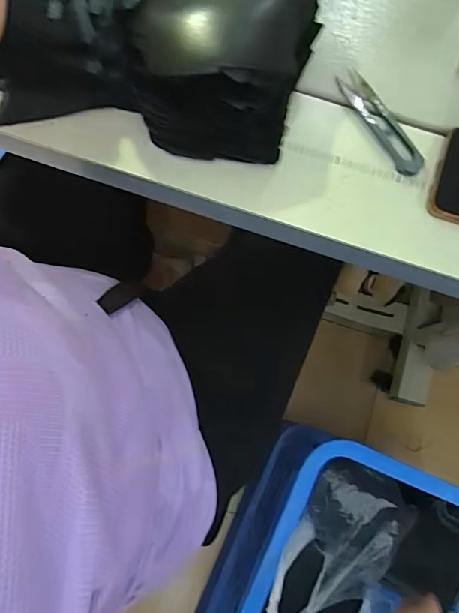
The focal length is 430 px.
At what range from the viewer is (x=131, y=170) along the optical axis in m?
0.344

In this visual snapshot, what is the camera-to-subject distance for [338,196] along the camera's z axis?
338 mm

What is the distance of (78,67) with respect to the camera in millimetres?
313

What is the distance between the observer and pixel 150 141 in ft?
1.134

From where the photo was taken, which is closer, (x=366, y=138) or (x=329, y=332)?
(x=366, y=138)

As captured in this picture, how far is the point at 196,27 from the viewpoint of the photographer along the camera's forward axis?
28.3 centimetres

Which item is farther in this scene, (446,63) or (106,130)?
(446,63)

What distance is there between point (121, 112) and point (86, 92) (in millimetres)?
28

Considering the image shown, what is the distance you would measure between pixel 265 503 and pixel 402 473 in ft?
0.997

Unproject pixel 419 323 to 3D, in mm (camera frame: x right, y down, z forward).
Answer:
(417, 39, 932)

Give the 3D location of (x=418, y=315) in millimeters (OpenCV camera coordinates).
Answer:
(415, 21, 933)

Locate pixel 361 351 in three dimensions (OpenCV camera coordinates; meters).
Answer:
(0.321, 0.109, 1.032)

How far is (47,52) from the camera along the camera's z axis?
0.305 meters

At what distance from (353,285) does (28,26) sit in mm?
428

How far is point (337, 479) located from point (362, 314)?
1.901ft

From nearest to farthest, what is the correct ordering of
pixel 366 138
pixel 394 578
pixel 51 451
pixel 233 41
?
pixel 51 451, pixel 233 41, pixel 366 138, pixel 394 578

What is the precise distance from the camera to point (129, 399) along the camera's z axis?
0.303 meters

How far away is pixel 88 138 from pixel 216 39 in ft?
0.430

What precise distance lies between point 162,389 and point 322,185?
21.1 cm

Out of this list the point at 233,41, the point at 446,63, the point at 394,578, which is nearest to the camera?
the point at 233,41

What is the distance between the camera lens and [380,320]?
1026 mm

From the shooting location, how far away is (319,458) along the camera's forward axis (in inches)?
17.92

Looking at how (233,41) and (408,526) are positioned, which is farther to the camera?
(408,526)
